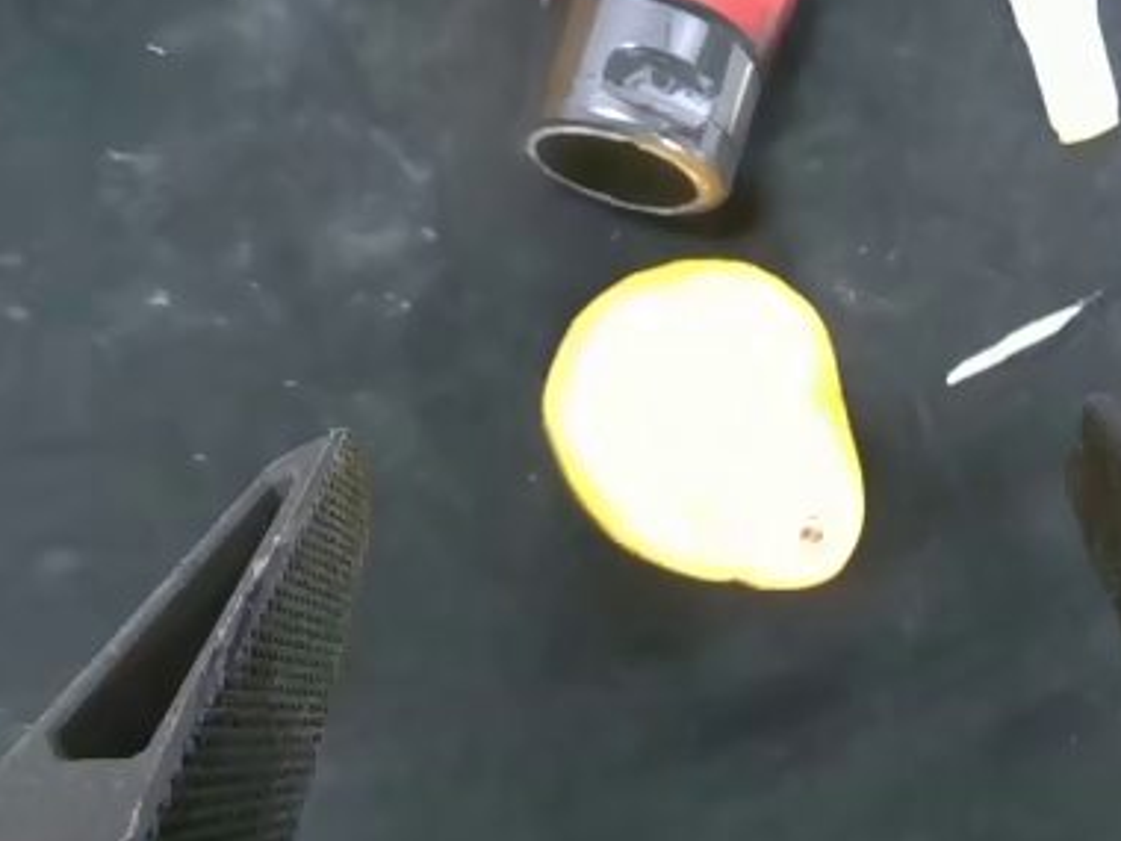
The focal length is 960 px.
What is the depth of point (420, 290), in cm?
23.0
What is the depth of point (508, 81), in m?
0.222
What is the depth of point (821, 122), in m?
0.236
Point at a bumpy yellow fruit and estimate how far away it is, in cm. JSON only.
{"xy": [694, 411], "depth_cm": 18.6}
